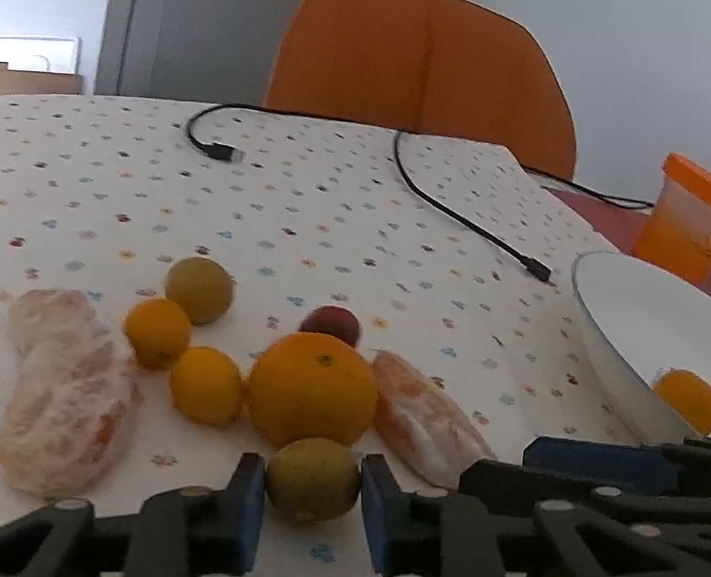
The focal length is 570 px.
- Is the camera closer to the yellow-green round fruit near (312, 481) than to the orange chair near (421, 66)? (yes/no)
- Yes.
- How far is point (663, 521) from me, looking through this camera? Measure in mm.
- 112mm.
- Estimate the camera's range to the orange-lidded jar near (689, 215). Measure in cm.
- 43.7cm.
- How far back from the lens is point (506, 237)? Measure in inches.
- 15.4in.
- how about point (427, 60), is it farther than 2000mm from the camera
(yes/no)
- No.
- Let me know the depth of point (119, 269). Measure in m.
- 0.229m.
